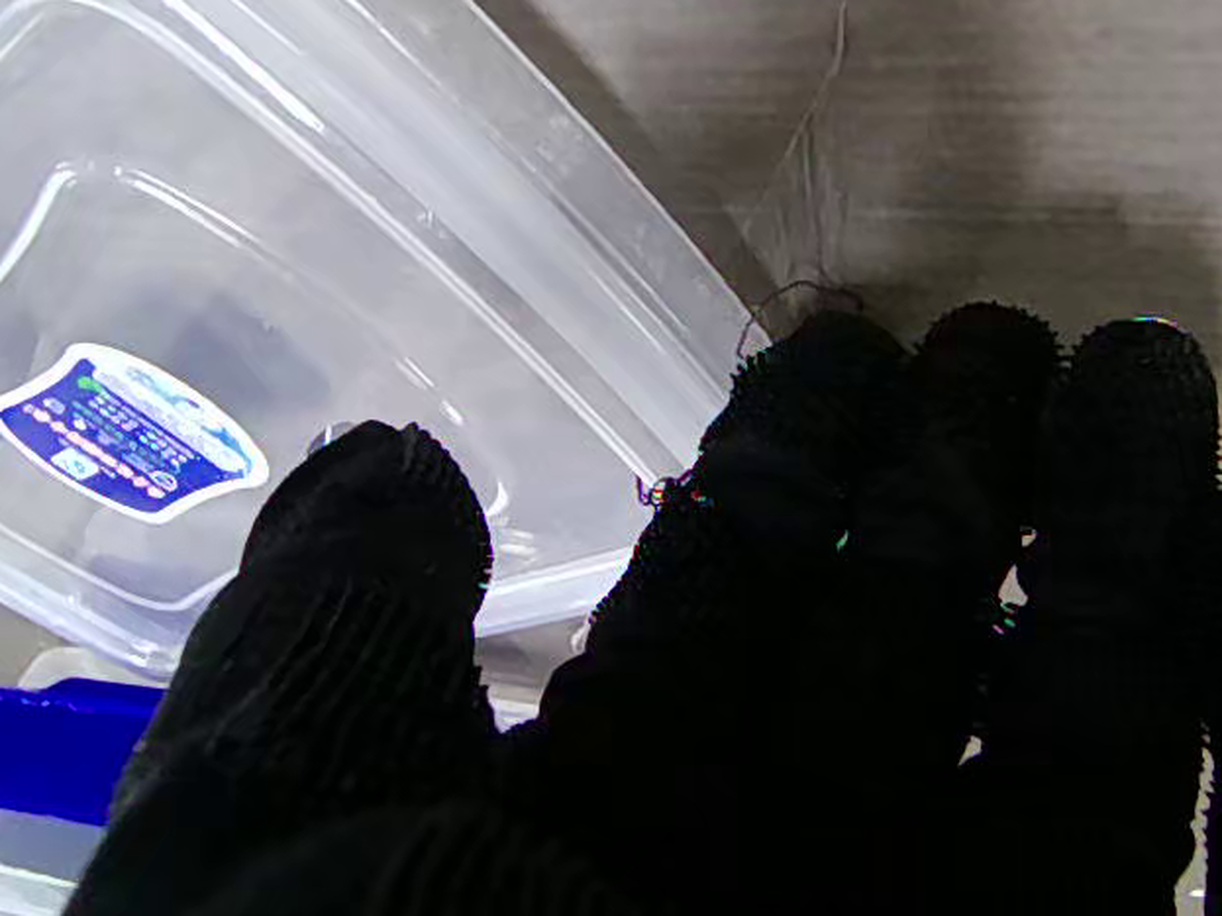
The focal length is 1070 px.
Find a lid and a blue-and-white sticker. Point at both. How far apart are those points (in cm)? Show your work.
Lid: at (150, 203), depth ≈ 15.3 cm
Blue-and-white sticker: at (104, 418), depth ≈ 19.9 cm
Offset in the image plane ≈ 4.8 cm
Depth offset = 19.9 - 15.3 = 4.6 cm
Distance = √(offset in the image plane² + depth offset²) = √(4.8² + 4.6²) = 6.6 cm
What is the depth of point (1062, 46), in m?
0.11
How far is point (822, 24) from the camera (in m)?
0.11
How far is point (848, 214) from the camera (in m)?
0.13
